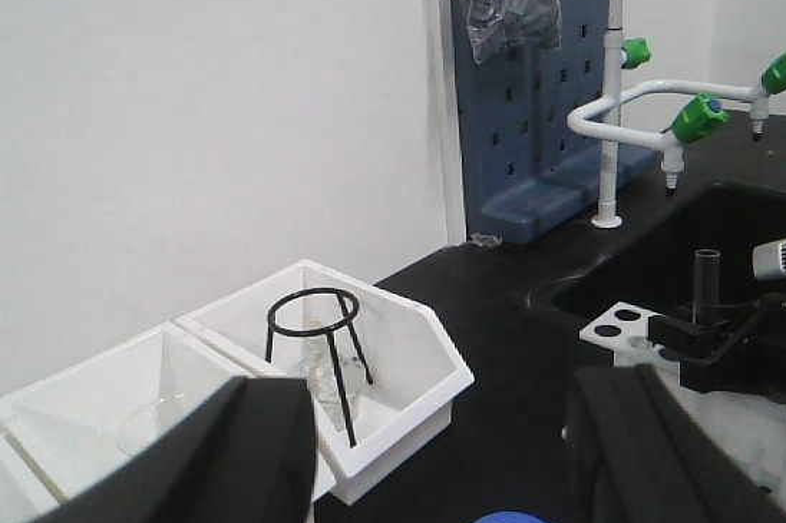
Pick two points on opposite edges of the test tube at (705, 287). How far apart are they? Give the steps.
Actual span ≈ 5.9 cm
Opposite edges: (704, 326), (707, 250)
Apparent span = √((707 - 704)² + (326 - 250)²) = 76 px
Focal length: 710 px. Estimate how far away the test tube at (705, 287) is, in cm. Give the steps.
Depth = focal length · actual span / apparent span = 710 · 5.9 / 76 = 55.1 cm
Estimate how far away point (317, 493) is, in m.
0.525
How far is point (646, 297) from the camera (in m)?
1.076
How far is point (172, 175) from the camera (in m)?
0.697
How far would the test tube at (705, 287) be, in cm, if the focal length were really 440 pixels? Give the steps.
Depth = focal length · actual span / apparent span = 440 · 5.9 / 76 = 34.2 cm
